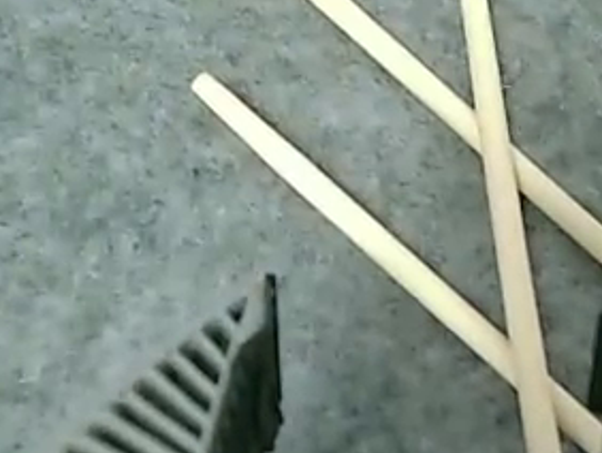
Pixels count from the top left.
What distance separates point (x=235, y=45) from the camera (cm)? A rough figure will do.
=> 19 centimeters
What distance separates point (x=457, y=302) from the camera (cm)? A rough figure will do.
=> 17 centimeters
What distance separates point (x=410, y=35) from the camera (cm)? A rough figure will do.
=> 20 centimeters
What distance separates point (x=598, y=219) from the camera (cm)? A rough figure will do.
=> 19 centimeters
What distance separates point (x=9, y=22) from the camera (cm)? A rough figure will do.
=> 19 centimeters
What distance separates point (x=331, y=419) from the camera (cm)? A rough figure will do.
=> 17 centimeters
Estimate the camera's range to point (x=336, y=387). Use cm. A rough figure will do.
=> 17 centimeters
